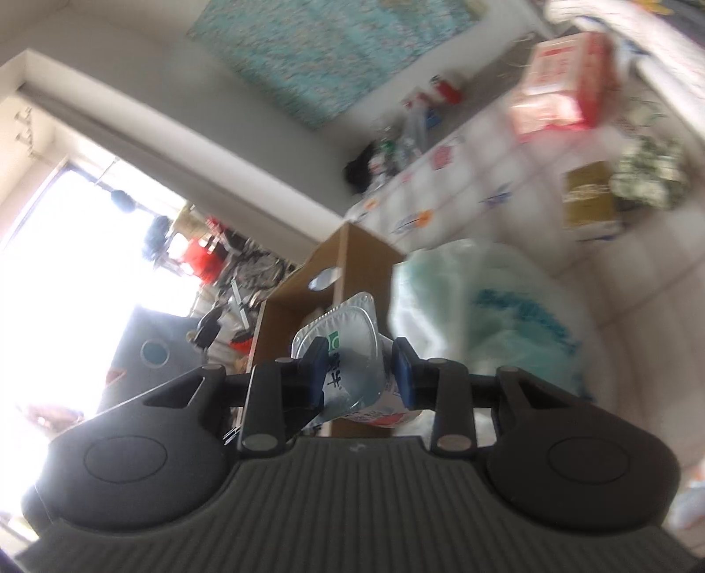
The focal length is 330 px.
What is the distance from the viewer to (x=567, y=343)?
0.227 m

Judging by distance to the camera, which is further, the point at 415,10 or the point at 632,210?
the point at 415,10

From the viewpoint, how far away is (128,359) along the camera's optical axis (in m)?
1.828

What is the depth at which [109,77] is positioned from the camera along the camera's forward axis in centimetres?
115.6

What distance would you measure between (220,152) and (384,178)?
0.889m

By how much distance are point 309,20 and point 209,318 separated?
190.7 centimetres

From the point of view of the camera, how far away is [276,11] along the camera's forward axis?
1330 millimetres

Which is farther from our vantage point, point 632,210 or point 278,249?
point 278,249

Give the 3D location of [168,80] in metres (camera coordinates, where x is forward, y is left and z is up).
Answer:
(1.397, 1.065, 1.046)

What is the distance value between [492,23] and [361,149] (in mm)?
1141

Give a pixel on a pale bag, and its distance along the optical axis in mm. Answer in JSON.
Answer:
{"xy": [485, 318], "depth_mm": 271}

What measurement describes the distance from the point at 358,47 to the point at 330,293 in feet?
4.951

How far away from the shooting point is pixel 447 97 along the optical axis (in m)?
1.564

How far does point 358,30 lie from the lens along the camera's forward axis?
1.403 m

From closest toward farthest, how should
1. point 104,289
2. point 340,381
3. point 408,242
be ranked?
1. point 340,381
2. point 408,242
3. point 104,289

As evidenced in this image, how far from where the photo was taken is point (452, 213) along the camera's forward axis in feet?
1.605

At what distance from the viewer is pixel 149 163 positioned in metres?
1.478

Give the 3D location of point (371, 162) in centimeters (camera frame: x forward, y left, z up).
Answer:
(183.7, -7.4, 60.5)
